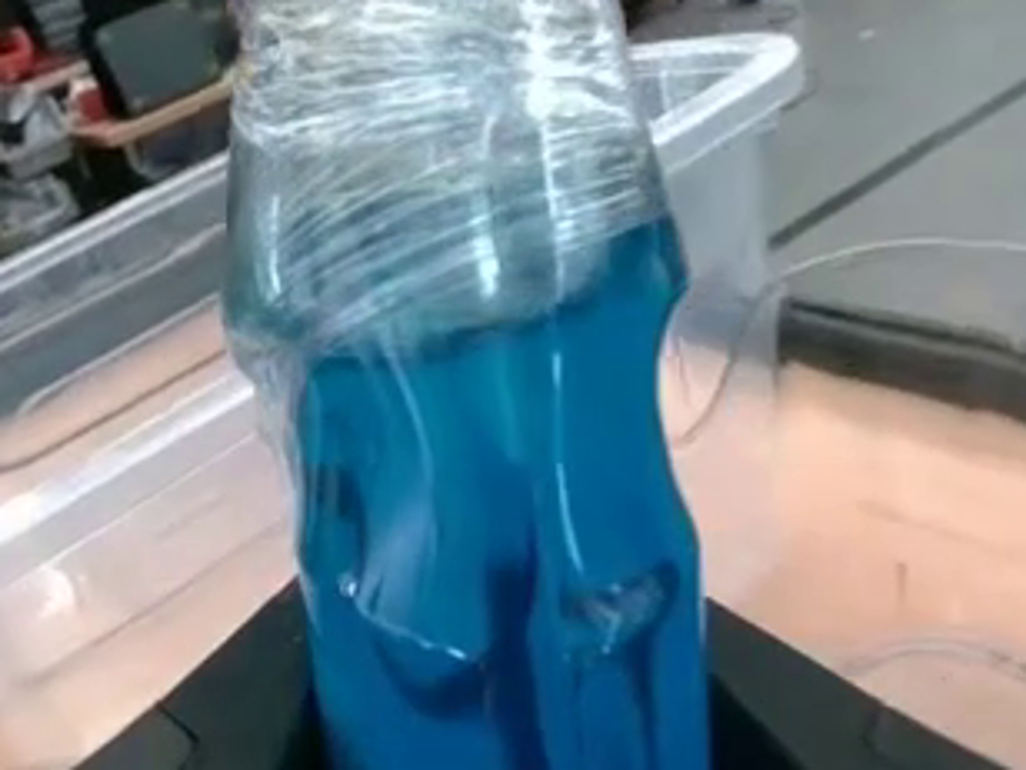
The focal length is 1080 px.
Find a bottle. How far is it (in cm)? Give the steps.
Pixel: (451, 238)
Edges: (270, 433), (659, 413)
Apparent size = sqrt((659 - 270)^2 + (433 - 413)^2) = 390 px
Real size ≈ 3.1 cm
Depth = focal length * real size / apparent size = 1080 * 3.1 / 390 = 8.6 cm
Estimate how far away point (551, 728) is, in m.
0.078
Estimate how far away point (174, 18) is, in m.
2.283
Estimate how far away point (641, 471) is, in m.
0.081
